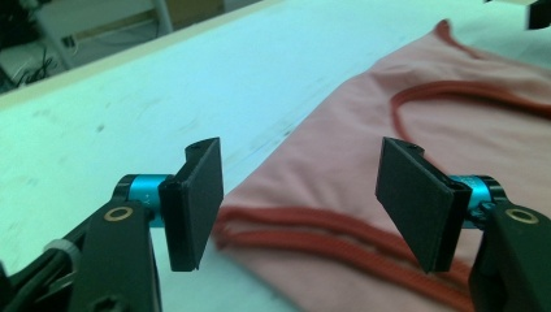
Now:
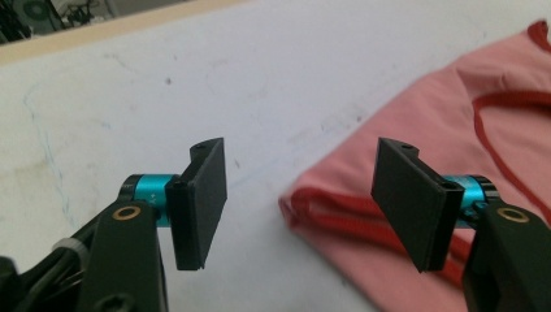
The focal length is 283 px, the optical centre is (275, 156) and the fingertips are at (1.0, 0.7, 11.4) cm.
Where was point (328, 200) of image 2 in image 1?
[247, 216]
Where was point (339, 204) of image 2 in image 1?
[259, 218]
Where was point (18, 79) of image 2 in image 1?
out of view
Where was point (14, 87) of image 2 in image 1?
out of view
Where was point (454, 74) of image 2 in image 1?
[368, 78]
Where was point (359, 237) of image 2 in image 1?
[283, 247]
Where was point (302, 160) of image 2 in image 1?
[230, 182]
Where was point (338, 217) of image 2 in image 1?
[259, 231]
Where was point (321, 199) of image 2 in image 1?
[240, 216]
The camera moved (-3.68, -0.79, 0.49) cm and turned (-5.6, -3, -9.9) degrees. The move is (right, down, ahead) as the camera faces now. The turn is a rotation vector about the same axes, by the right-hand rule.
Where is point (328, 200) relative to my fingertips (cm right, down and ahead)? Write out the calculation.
In image 1: (247, 216)
Lens distortion: small
With the camera's turn undone = (247, 216) rotated by (5.6, 3, 9.9) degrees = (255, 183)
Parallax in x = 255 - 328 = -73 px
Pixels from centre = 255 - 275 = -20 px
Depth = (focal length · move right - pixels from centre · move ahead) / parallax = (283 · (-3.68) - (-20) · 0.49) / (-73) = (-1041.44 - (-9.8)) / (-73) = -1031.64 / (-73) = 14.1 cm
Right of the camera = (x - centre x) · depth / focal length = (328 - 275) · 14.1 / 283 = 2.6 cm
Down from the camera = (y - centre y) · depth / focal length = (200 - 156) · 14.1 / 283 = 2.2 cm
From the fingertips = (right, down, depth) - fingertips = (2.6, 2.2, 14.1) - (1.0, 0.7, 11.4) = (1.6, 1.5, 2.7) cm
Between the fingers? no
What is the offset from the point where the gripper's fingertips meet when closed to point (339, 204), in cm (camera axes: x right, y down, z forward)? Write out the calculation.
In image 1: (259, 218)
Lens distortion: small
With the camera's turn undone = (259, 218) rotated by (5.6, 3, 9.9) degrees = (266, 187)
Parallax in x = 266 - 339 = -73 px
Pixels from centre = 266 - 275 = -9 px
Depth = (focal length · move right - pixels from centre · move ahead) / parallax = (283 · (-3.68) - (-9) · 0.49) / (-73) = (-1041.44 - (-4.41)) / (-73) = -1037.03 / (-73) = 14.2 cm
Right of the camera = (x - centre x) · depth / focal length = (339 - 275) · 14.2 / 283 = 3.2 cm
Down from the camera = (y - centre y) · depth / focal length = (204 - 156) · 14.2 / 283 = 2.4 cm
From the fingertips = (right, down, depth) - fingertips = (3.2, 2.4, 14.2) - (1.0, 0.7, 11.4) = (2.2, 1.7, 2.8) cm
Between the fingers? no
